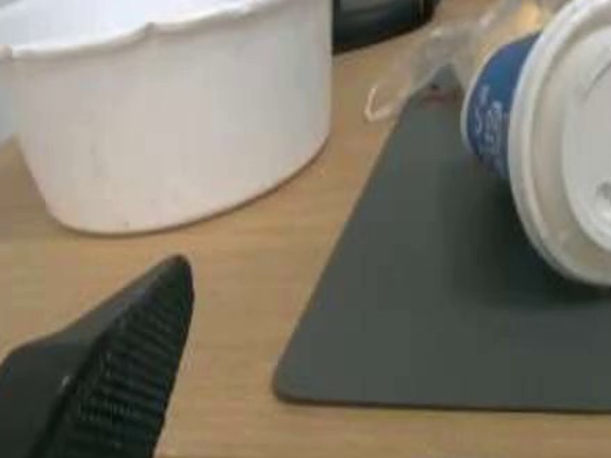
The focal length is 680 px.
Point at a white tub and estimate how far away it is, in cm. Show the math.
Pixel: (169, 82)
Endpoints: (18, 134), (329, 45)
Size in the image = √((329 - 18)² + (134 - 45)²) = 323 px
True size ≈ 18.3 cm
Depth = focal length · true size / size in the image = 680 · 18.3 / 323 = 38.5 cm
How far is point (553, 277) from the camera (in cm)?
29.2
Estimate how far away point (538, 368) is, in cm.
24.7
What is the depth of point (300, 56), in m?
0.402
